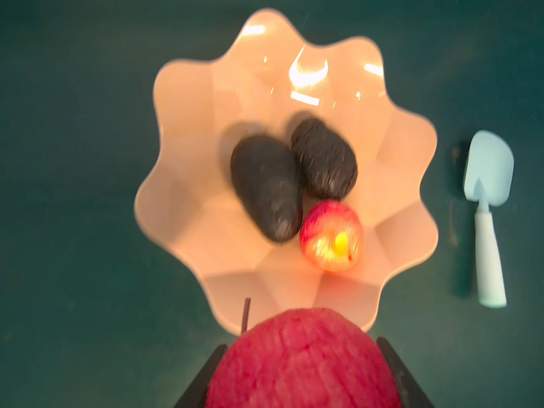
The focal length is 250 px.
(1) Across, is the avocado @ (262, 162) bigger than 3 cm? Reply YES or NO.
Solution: YES
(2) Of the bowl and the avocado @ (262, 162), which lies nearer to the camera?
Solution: Going with the avocado.
